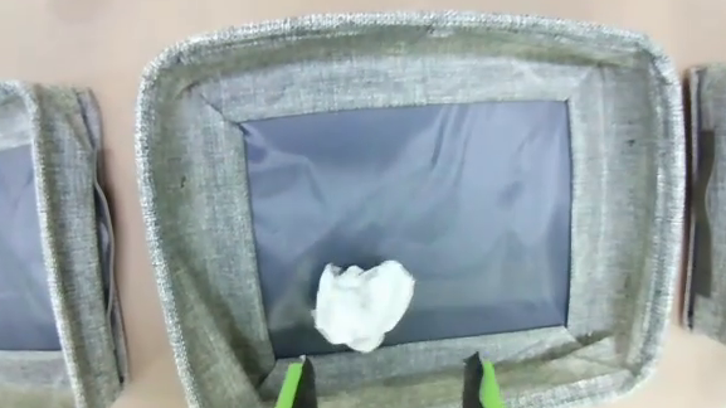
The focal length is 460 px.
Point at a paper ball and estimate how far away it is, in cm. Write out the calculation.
Pixel: (361, 305)
Opposite edges: (318, 293), (404, 312)
Apparent size = sqrt((404 - 318)^2 + (312 - 293)^2) = 88 px
Actual size: about 5.4 cm
Distance = focal length * actual size / apparent size = 460 * 5.4 / 88 = 28.2 cm
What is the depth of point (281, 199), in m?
0.274
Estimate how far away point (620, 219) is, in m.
0.274
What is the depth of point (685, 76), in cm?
27.6
